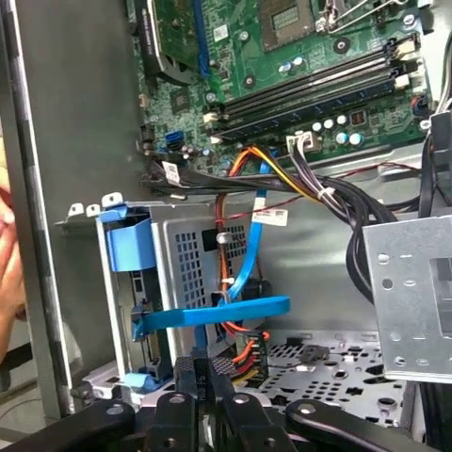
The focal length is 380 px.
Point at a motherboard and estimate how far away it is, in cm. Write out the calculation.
Location: (238, 74)
Edge pixels: (139, 87), (427, 87)
Span in the image = 427 - 139 = 288 px
Physical span ≈ 25.6 cm
Distance from the camera = focal length × physical span / span in the image = 380 × 25.6 / 288 = 33.8 cm
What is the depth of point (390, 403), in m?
0.203
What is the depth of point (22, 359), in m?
0.905
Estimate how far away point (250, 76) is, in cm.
32.0
